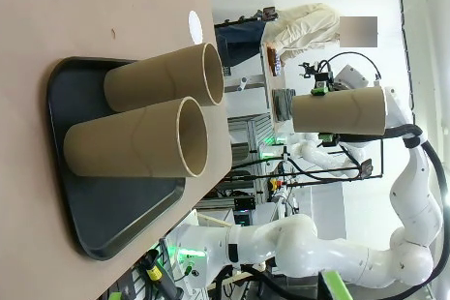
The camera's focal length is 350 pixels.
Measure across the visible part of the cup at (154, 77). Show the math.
Real size ~ 16.9 cm
Edges: (104, 81), (222, 73)
Size in pixels = sqrt((222 - 104)**2 + (81 - 73)**2) = 118 px
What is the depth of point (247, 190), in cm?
251.2
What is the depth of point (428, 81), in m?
3.55
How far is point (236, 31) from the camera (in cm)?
207.2
